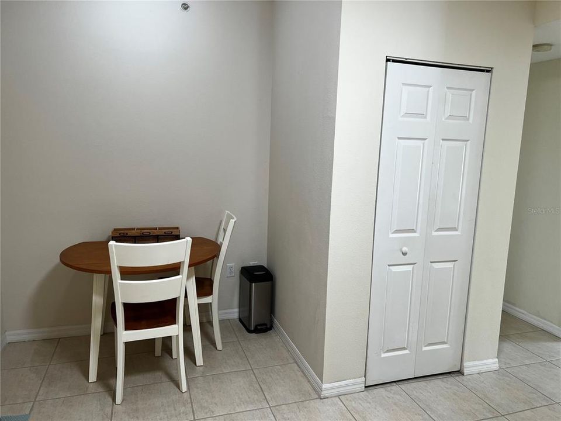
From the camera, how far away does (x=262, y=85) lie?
3348 millimetres

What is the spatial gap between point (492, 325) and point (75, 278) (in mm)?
2983

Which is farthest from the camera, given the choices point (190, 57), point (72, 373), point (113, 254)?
point (190, 57)

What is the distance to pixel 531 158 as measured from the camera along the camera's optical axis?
3.60m

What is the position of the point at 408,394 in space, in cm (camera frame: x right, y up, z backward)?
(77, -111, -251)

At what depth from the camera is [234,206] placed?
3424mm

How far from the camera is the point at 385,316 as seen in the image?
8.34ft

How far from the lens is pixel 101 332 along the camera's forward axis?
316 centimetres

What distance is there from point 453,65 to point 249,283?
6.74 ft

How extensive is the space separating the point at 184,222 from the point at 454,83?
2.15 metres

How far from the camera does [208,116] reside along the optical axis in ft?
10.7

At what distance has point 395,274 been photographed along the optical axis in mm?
2518

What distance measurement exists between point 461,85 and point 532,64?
5.32ft

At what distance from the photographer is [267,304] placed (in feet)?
10.8

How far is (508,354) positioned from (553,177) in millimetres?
1478

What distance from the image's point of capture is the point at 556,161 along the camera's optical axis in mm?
3375

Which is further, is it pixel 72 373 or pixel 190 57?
pixel 190 57

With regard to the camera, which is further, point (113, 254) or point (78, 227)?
point (78, 227)

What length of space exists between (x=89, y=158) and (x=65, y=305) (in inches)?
44.0

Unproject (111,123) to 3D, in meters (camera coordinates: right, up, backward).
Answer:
(-1.23, 0.63, -3.04)

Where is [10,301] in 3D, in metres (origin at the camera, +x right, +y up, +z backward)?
(-1.95, -0.66, -3.02)

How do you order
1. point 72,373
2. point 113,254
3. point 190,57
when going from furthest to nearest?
point 190,57
point 72,373
point 113,254
